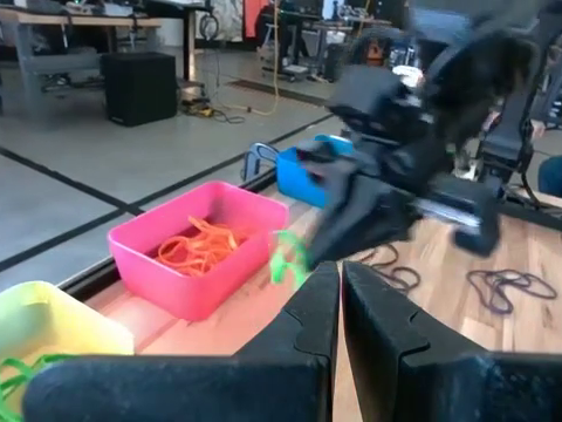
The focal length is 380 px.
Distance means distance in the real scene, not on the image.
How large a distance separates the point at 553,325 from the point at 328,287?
0.487m

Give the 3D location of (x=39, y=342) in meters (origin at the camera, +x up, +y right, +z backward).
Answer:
(-0.116, -0.212, -0.345)

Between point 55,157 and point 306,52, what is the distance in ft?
13.565

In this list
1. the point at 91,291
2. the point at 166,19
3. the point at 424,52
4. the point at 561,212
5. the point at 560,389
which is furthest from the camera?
the point at 166,19

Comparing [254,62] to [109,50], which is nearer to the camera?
[109,50]

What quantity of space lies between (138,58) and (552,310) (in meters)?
3.528

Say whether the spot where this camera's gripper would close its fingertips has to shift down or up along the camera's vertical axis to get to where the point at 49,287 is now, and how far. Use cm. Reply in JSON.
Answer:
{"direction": "down", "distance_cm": 4.4}

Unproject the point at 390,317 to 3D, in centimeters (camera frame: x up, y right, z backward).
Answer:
(-2.0, 2.1, -7.0)

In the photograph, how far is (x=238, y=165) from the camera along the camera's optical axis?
2977 millimetres

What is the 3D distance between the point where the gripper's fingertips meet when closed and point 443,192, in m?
0.142

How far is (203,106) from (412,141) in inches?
164.74

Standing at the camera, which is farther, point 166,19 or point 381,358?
point 166,19

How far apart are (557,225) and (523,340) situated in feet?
1.161

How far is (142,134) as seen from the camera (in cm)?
332.9

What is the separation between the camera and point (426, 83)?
26.2 centimetres

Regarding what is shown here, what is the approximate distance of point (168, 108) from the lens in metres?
3.746

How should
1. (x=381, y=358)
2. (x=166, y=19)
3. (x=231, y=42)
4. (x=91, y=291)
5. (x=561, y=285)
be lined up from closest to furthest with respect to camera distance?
(x=381, y=358), (x=91, y=291), (x=561, y=285), (x=166, y=19), (x=231, y=42)

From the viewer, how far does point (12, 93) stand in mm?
3311

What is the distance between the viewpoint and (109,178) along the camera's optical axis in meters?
2.561

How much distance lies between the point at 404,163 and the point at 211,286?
8.80 inches

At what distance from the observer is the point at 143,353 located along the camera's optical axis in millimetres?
360

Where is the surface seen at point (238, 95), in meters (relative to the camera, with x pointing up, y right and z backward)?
(1.431, -0.522, -4.761)

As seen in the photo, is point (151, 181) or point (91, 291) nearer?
point (91, 291)

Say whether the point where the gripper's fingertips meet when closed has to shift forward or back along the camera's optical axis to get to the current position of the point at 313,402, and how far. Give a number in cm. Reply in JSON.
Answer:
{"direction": "back", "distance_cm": 7.3}

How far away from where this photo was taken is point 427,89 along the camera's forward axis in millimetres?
264

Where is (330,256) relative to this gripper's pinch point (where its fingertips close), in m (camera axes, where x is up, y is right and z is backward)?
(-0.012, 0.017, -0.156)

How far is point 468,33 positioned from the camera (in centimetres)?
23.2
